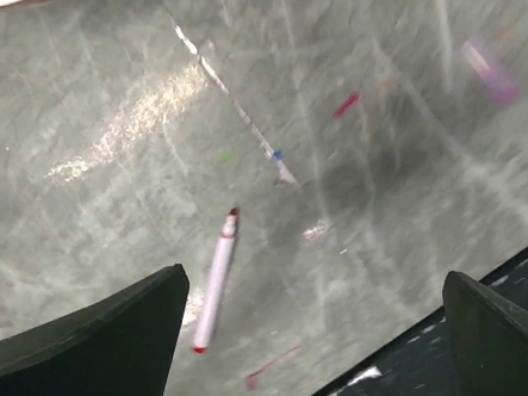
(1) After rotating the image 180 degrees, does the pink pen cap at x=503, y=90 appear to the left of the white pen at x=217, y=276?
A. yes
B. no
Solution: A.
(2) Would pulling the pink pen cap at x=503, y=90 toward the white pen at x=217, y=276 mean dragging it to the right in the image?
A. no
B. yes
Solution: A.
